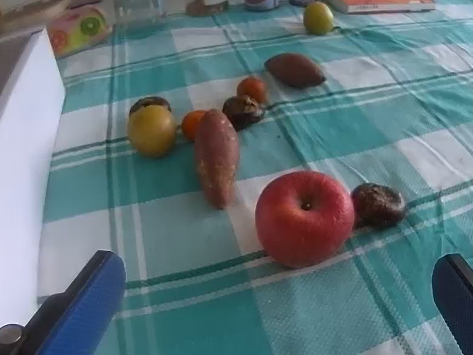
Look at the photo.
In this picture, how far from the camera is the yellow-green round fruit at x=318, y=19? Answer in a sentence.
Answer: Relative to the camera, the yellow-green round fruit at x=318, y=19 sits at a depth of 0.543 m.
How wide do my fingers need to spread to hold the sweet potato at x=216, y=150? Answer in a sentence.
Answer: Width-wise, the sweet potato at x=216, y=150 comes in at 0.037 m.
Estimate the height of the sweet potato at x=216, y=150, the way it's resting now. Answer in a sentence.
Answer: As it sits, the sweet potato at x=216, y=150 is 0.041 m tall.
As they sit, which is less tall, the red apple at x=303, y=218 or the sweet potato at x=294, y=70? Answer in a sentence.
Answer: The one that's less tall is the sweet potato.
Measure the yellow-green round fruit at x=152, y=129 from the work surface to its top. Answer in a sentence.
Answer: In this pose, the height of the yellow-green round fruit at x=152, y=129 is 0.044 m.
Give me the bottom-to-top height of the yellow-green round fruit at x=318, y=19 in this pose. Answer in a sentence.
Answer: The yellow-green round fruit at x=318, y=19 stands 0.043 m high.
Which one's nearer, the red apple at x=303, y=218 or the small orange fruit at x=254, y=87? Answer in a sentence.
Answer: Looking at the red apple at x=303, y=218 and the small orange fruit at x=254, y=87, what sits nearer the lens is the red apple.
